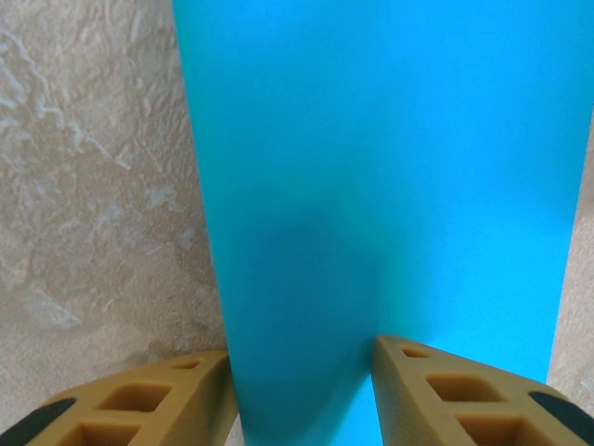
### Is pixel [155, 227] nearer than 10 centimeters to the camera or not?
Yes.

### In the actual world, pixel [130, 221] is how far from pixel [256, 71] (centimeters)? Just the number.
3.9

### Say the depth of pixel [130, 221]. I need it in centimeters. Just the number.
7.3

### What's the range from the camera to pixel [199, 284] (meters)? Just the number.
0.080

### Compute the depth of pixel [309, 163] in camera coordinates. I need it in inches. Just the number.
2.7

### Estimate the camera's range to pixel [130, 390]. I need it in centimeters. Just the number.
7.1

